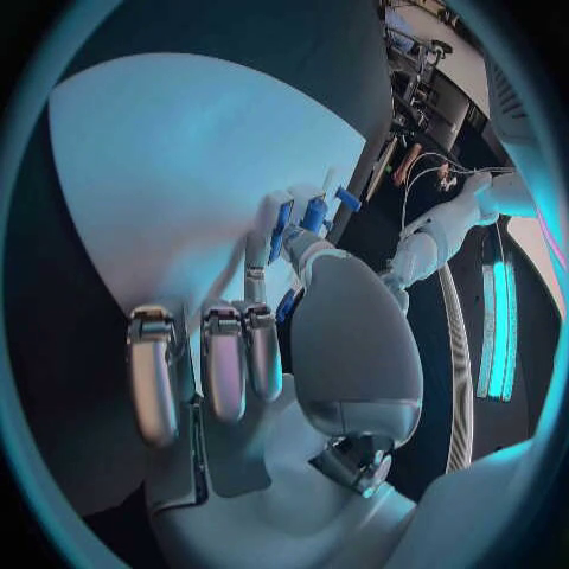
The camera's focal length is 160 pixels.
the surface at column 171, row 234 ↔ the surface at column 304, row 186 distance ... 128 mm
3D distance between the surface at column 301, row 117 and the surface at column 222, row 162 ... 72 mm
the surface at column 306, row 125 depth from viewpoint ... 105 mm
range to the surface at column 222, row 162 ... 73 mm
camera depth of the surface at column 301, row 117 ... 96 mm
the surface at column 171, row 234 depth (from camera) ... 70 mm
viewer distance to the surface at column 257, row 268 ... 133 mm
